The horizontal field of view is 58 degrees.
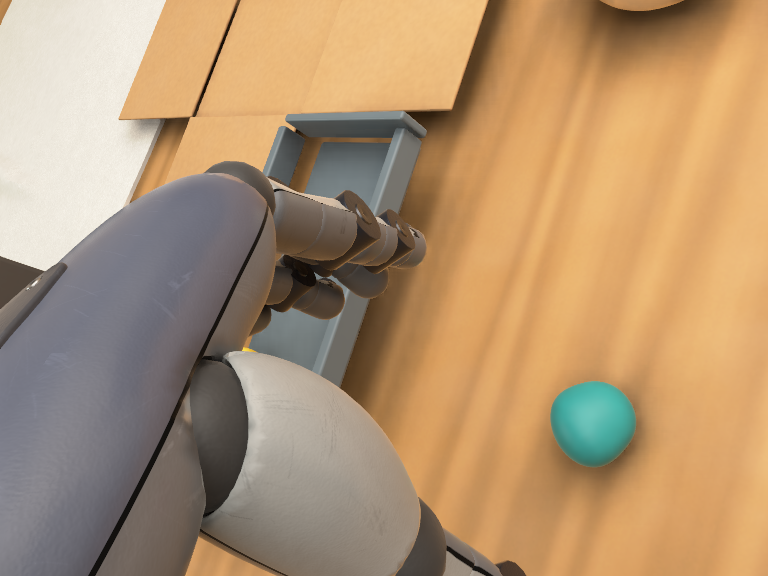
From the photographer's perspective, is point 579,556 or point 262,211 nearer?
point 262,211

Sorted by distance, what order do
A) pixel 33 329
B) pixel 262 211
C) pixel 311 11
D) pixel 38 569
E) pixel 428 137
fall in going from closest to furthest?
1. pixel 38 569
2. pixel 33 329
3. pixel 262 211
4. pixel 428 137
5. pixel 311 11

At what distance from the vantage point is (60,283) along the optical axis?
0.103 meters

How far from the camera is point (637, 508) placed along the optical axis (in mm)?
331

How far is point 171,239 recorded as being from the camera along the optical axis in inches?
4.35

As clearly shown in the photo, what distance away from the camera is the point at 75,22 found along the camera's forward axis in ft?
3.287

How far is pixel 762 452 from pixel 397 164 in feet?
0.798

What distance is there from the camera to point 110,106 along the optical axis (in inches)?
32.93

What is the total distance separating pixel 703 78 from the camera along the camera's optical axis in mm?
378

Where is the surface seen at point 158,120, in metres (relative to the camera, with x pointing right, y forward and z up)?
(-0.241, 0.745, 0.179)

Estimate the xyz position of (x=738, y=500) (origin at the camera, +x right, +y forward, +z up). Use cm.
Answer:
(15.5, 30.6, -9.3)

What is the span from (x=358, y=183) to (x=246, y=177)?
32.3 cm

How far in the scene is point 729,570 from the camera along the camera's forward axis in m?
0.300

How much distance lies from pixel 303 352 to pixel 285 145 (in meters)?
0.152

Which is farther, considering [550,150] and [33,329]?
[550,150]

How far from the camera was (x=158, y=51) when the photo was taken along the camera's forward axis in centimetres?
74.8

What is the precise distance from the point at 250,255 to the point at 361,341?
0.356m

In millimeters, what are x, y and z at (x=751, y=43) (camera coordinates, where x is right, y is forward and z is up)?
(193, 367, 129)

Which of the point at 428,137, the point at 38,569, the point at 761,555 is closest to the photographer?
the point at 38,569

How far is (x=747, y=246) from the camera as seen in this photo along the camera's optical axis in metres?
0.337

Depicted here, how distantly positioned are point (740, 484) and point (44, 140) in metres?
0.919

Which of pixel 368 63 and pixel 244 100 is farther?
pixel 244 100

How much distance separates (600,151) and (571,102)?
4.3cm
